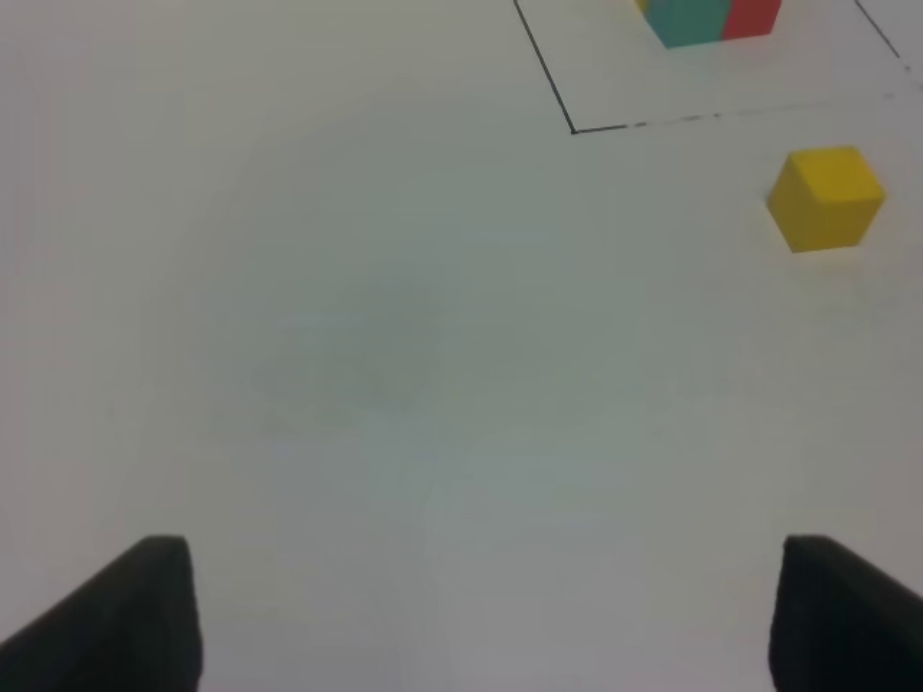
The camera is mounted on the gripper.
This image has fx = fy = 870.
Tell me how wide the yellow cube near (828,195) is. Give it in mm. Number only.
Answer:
62
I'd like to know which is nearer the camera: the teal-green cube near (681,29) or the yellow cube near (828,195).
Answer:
yellow cube
